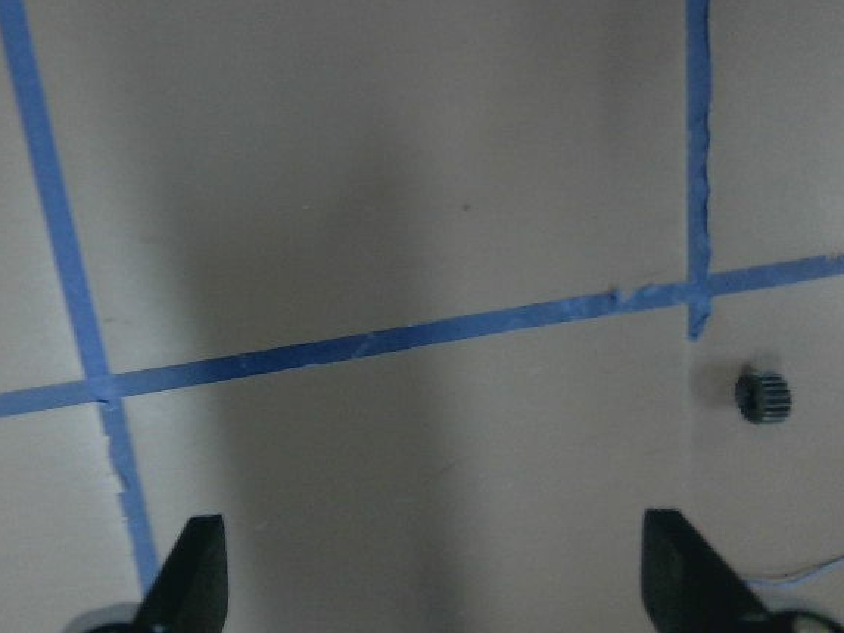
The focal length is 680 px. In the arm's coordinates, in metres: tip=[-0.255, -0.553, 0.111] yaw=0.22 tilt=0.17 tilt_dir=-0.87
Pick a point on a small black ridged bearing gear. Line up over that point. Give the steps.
Small black ridged bearing gear: pixel (763, 396)
Where the gripper would land: (385, 356)
Error right in the image ≈ 0.157 m
Error up in the image ≈ -0.022 m
Image right, in the arm's axes = (cos(yaw), sin(yaw)) = (cos(0.22), sin(0.22)) = (0.976, 0.218)
Image up, in the arm's axes = (-sin(yaw), cos(yaw)) = (-0.218, 0.976)
Move = error right × image right + error up × image up = 0.157 × (0.976, 0.218) + (-0.022) × (-0.218, 0.976) = (0.158, 0.013) m
New position = tip + move = (-0.255, -0.553) + (0.158, 0.013) = (-0.097, -0.540) m
Length of the move = √(0.158² + 0.013²) = 0.159 m
Already lined up (within 0.02 m)? 0.159 ≥ 0.02, so no
